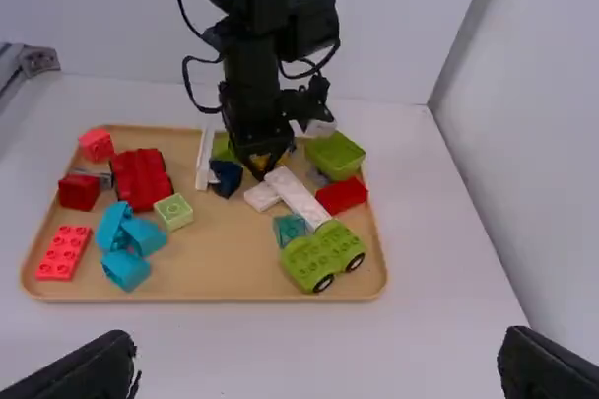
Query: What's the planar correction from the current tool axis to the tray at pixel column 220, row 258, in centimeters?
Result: 11.0 centimetres left / 16.8 centimetres down
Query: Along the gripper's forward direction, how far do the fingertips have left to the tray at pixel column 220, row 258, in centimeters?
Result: 29.6 centimetres
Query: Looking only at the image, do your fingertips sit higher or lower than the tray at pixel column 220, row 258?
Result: lower
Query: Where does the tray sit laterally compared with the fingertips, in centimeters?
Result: 11.0 centimetres left
